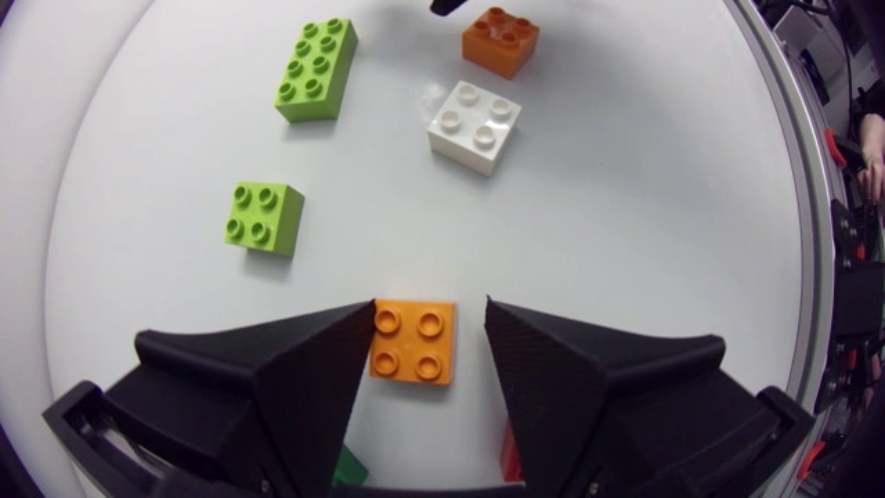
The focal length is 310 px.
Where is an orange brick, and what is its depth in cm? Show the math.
Position in the image: (410, 354)
Edge pixels: (373, 339), (452, 343)
Apparent size = sqrt((452 - 373)**2 + (343 - 339)**2) = 79 px
Actual size ~ 3.0 cm
Depth = focal length * actual size / apparent size = 310 * 3.0 / 79 = 11.8 cm
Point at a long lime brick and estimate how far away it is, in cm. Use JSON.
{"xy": [318, 68], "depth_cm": 14.1}
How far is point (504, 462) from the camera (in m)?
0.103
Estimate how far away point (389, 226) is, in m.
0.142
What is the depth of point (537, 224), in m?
0.135
